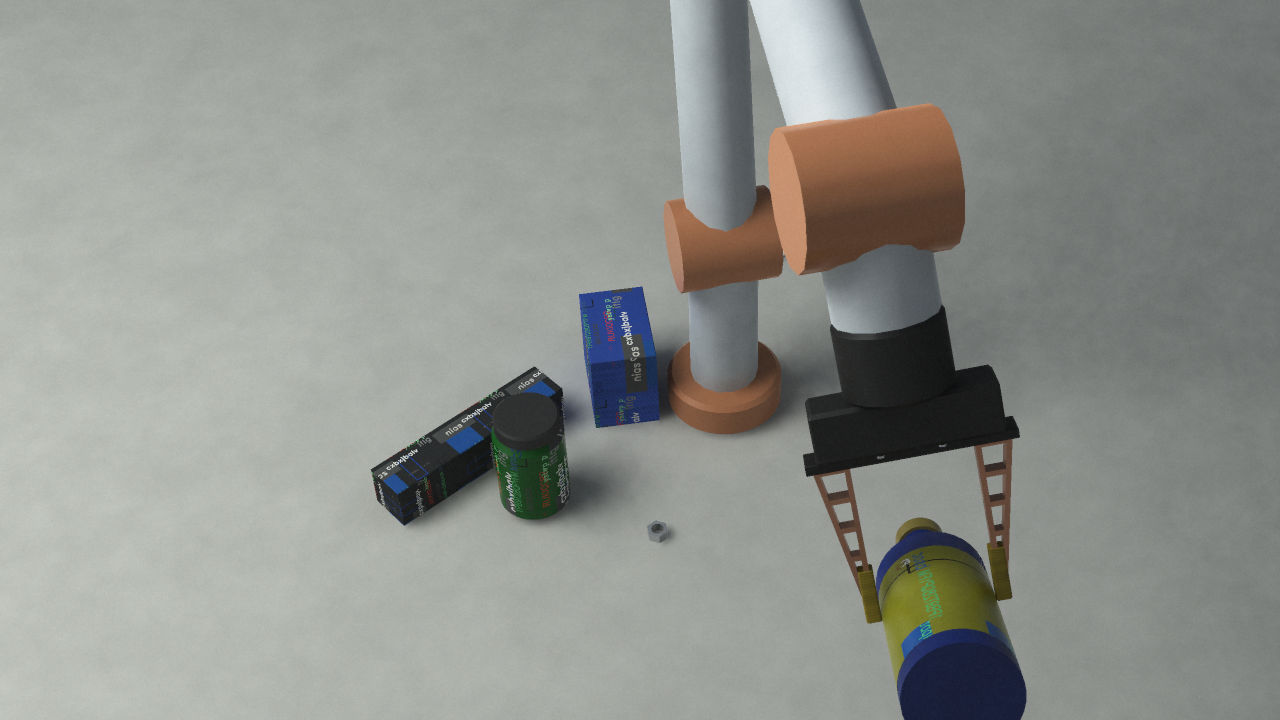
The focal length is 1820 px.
farther item, point x=404, y=82 vs the nut near x=656, y=527: Point x=404, y=82.
the jar near x=530, y=456 camera depth: 1.50 meters.
true distance the box near x=619, y=357 to the nut near x=656, y=527: 0.15 meters.
range point x=514, y=270 to point x=893, y=627: 0.87 meters.
closer one (the box near x=619, y=357, point x=893, y=627): Point x=893, y=627.
point x=934, y=556 vs point x=687, y=379 farther: Point x=687, y=379.
